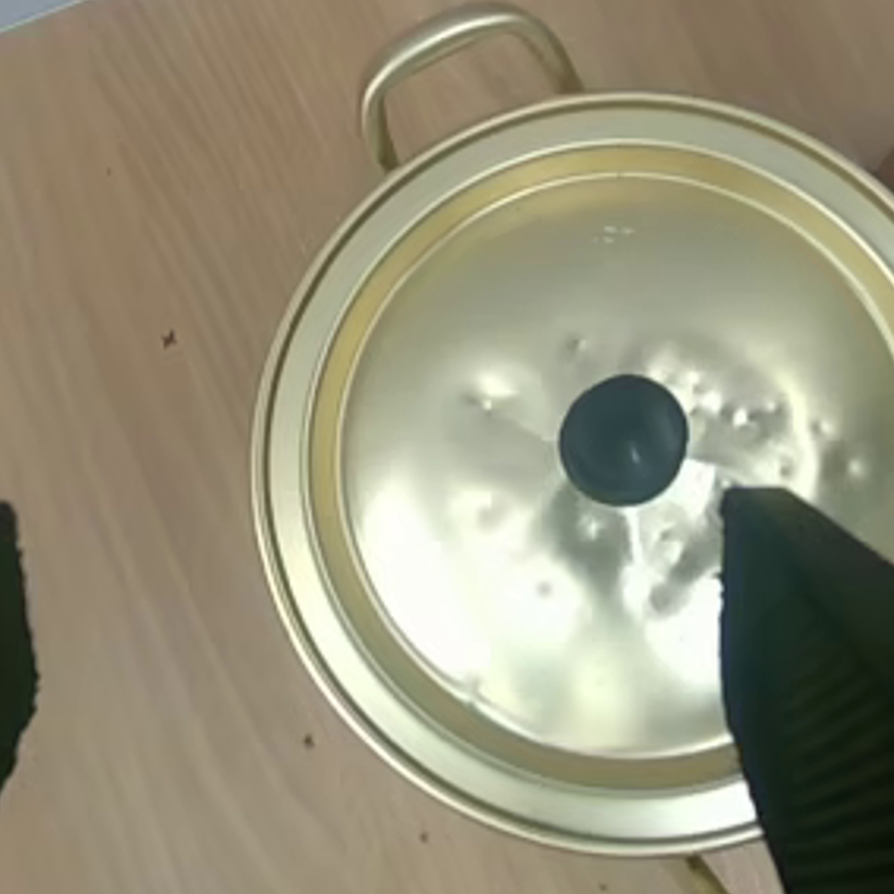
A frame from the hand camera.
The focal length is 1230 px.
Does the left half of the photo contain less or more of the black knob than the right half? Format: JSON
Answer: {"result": "less"}
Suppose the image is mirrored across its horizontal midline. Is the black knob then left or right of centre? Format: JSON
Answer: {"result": "right"}
